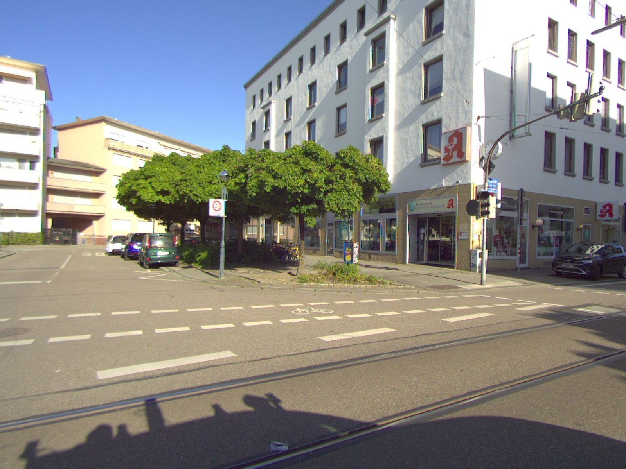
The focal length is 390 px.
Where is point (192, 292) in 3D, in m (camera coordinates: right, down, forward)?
(-3.27, 1.52, 10.59)

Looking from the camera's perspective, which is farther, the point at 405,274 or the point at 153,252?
the point at 153,252

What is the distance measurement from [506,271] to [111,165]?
49.6 metres

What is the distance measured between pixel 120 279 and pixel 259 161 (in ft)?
20.3

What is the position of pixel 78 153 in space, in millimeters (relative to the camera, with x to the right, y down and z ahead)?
(-31169, -10354, 52319)

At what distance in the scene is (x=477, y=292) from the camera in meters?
11.4

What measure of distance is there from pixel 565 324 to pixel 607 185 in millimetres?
23656

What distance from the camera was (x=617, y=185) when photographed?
25.5m

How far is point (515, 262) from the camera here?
1718 centimetres

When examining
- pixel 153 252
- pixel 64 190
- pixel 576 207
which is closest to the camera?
pixel 153 252

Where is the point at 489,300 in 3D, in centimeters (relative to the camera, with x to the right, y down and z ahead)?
(455, 164, 982)

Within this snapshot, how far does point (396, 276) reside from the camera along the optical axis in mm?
14201

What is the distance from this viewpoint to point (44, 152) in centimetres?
4482

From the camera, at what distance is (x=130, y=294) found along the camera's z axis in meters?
9.78

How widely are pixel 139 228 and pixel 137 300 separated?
50.2 metres

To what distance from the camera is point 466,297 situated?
1025 centimetres

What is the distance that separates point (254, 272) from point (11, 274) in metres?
8.57

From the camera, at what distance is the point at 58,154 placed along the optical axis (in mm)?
54211

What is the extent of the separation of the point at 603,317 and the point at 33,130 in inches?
1989

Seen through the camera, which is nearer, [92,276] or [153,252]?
[92,276]

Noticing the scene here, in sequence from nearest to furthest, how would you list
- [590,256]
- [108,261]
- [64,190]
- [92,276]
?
[92,276], [590,256], [108,261], [64,190]

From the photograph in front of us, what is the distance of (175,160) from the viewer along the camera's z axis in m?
23.3

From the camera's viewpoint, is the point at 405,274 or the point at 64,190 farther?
the point at 64,190
